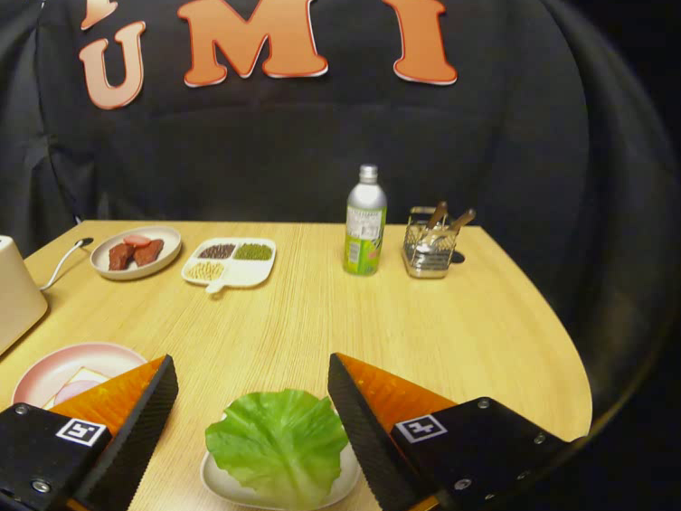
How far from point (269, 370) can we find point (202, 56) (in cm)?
82.9

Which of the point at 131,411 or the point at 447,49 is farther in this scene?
the point at 447,49

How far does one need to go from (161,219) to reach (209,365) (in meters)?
0.762

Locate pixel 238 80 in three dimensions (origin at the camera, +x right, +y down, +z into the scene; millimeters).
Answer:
(-224, -507, 593)

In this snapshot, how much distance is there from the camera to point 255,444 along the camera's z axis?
195 mm

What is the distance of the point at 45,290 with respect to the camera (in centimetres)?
35.5

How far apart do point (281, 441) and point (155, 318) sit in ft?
0.927

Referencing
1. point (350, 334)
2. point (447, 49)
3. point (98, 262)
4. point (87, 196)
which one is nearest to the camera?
point (350, 334)

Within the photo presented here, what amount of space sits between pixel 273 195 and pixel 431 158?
0.437 meters

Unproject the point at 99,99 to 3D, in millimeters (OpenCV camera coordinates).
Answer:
(-747, -607, 601)

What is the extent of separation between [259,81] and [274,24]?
0.192 meters

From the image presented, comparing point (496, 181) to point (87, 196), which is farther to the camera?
point (87, 196)

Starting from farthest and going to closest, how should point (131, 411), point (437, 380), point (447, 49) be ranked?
point (447, 49), point (437, 380), point (131, 411)

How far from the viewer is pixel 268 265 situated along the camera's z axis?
48.6cm

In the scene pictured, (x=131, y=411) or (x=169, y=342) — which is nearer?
(x=131, y=411)

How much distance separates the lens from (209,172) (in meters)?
0.742

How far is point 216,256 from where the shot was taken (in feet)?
1.664

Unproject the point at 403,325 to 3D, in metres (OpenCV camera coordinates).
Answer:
(0.091, 0.108, 0.394)

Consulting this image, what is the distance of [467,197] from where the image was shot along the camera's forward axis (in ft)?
2.463

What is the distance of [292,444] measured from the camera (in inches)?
7.88

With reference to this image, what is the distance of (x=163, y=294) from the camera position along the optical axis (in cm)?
41.0

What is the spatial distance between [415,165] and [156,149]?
0.747 m

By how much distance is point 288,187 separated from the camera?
0.754 metres
